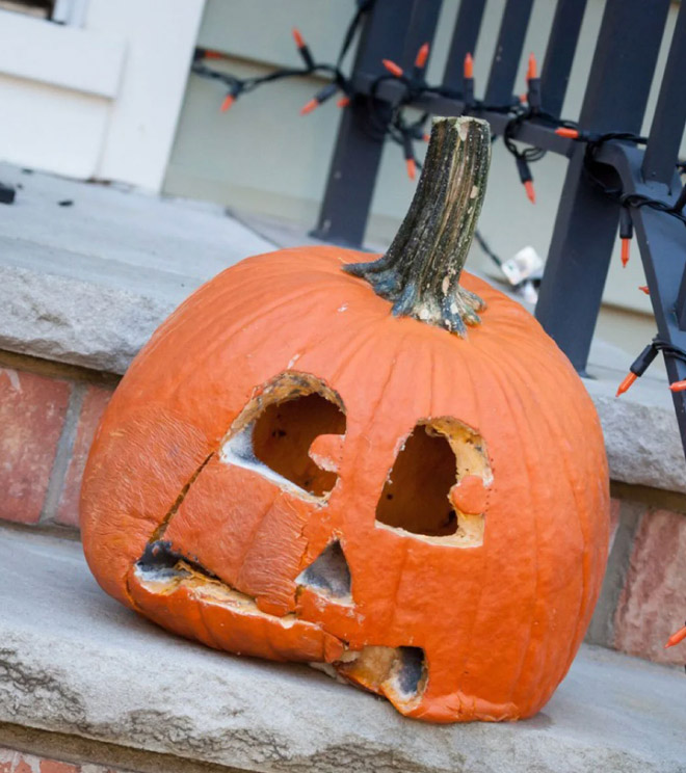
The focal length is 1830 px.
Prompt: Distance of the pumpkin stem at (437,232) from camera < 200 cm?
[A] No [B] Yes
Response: [B]

